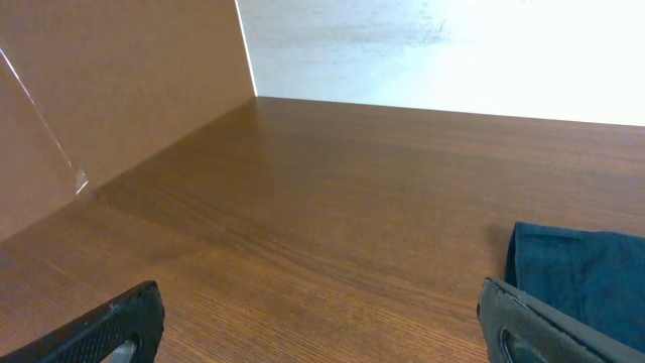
The lateral correction needed for the navy garment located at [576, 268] is to the right.
The gripper's remaining advance to be level with the navy garment is 14.4 cm.
